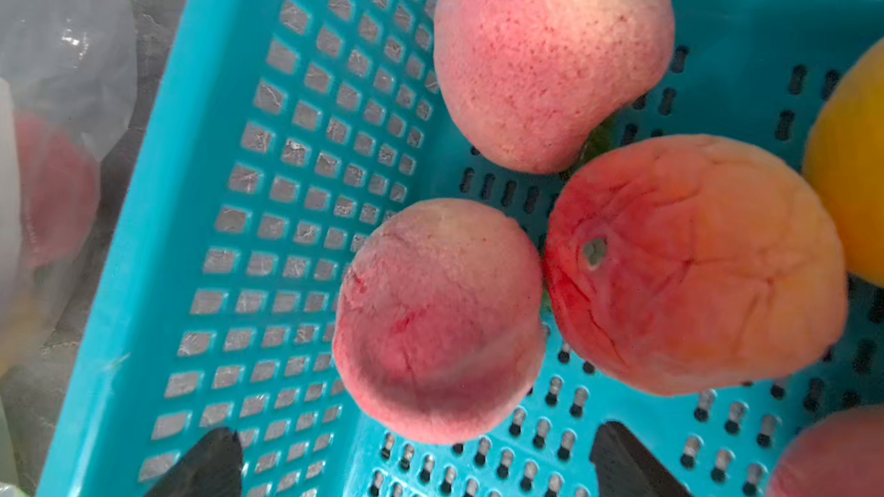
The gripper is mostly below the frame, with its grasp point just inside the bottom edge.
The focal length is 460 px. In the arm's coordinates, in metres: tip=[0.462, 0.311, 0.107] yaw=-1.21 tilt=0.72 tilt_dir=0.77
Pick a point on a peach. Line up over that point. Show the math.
Peach: pixel (439, 321)
Going straight down, the gripper lands at: (450, 432)
Offset right in the image ≈ 0.000 m
Offset up in the image ≈ 0.027 m
Image right, in the arm's axes = (cos(yaw), sin(yaw)) = (cos(-1.21), sin(-1.21)) = (0.353, -0.936)
Image up, in the arm's axes = (-sin(yaw), cos(yaw)) = (0.936, 0.353)
Move = offset right × image right + offset up × image up = 0.000 × (0.353, -0.936) + 0.027 × (0.936, 0.353) = (0.025, 0.010) m
Goal = tip + move = (0.462, 0.311) + (0.025, 0.010) = (0.487, 0.321) m
Distance to move = √(0.025² + 0.010²) = 0.027 m
Lined up already (within 0.02 m)? 0.027 ≥ 0.02, so no
